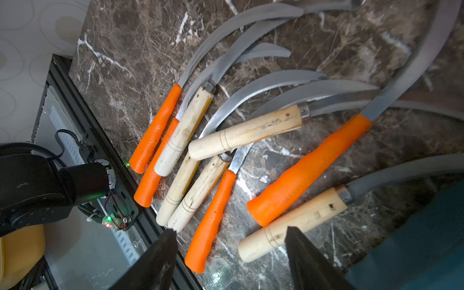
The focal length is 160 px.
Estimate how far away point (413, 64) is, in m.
0.13
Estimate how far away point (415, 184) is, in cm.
14.1
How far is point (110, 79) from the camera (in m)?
0.30
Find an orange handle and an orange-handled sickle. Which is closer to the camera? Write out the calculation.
Orange handle: at (281, 194), depth ≈ 17.4 cm
Orange-handled sickle: at (139, 160), depth ≈ 25.5 cm
Compare the depths: 17.4 < 25.5
Closer: orange handle
